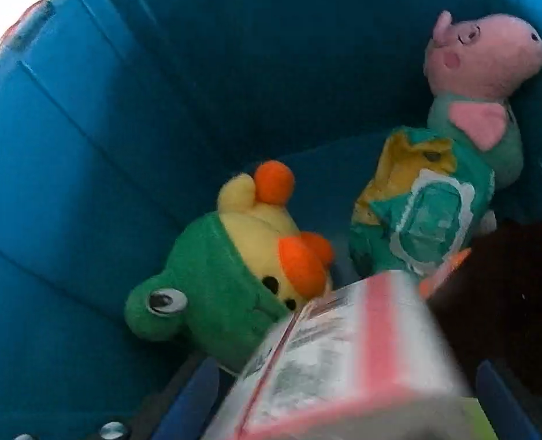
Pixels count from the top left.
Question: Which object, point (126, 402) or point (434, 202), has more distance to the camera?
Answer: point (434, 202)

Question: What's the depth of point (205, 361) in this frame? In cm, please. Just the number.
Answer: 10.6

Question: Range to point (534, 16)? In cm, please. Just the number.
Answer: 19.8

